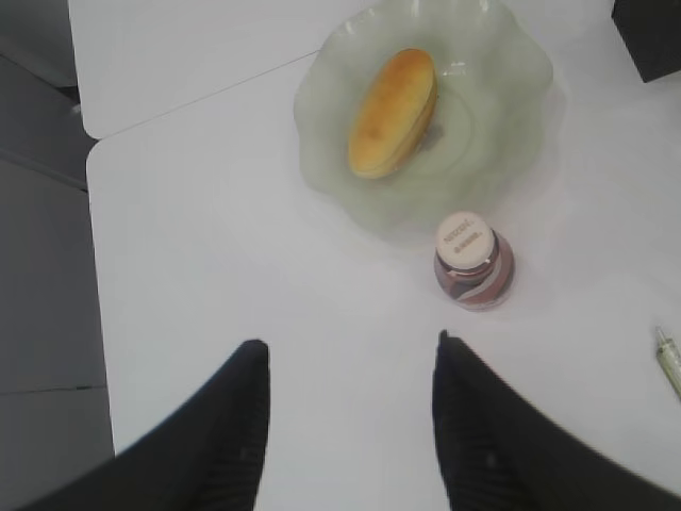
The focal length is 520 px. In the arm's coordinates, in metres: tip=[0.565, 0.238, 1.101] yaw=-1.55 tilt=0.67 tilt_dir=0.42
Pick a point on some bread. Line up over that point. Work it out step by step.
Bread: at (398, 106)
Going straight down, the gripper lands at: (465, 370)
Gap right in the image ~ -0.039 m
Gap up in the image ~ 0.213 m
Image right, in the arm's axes = (cos(yaw), sin(yaw)) = (cos(-1.55), sin(-1.55)) = (0.021, -1.000)
Image up, in the arm's axes = (-sin(yaw), cos(yaw)) = (1.000, 0.021)
Move = gap right * image right + gap up * image up = -0.039 * (0.021, -1.000) + 0.213 * (1.000, 0.021) = (0.212, 0.043) m
Target = tip + move = (0.565, 0.238) + (0.212, 0.043) = (0.777, 0.281) m
Length of the move = sqrt(0.212**2 + 0.043**2) = 0.216 m
Lined up to begin with (within 0.02 m)? 0.216 >= 0.02, so no
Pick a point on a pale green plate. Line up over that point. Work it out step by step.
Pale green plate: at (495, 75)
Going straight down, the gripper lands at: (465, 370)
Gap right in the image ~ 0.039 m
Gap up in the image ~ 0.252 m
Image right, in the arm's axes = (cos(yaw), sin(yaw)) = (cos(-1.55), sin(-1.55)) = (0.021, -1.000)
Image up, in the arm's axes = (-sin(yaw), cos(yaw)) = (1.000, 0.021)
Move = gap right * image right + gap up * image up = 0.039 * (0.021, -1.000) + 0.252 * (1.000, 0.021) = (0.253, -0.034) m
Target = tip + move = (0.565, 0.238) + (0.253, -0.034) = (0.818, 0.204) m
Length of the move = sqrt(0.253**2 + (-0.034)**2) = 0.255 m
Lined up to begin with (within 0.02 m)? 0.255 >= 0.02, so no
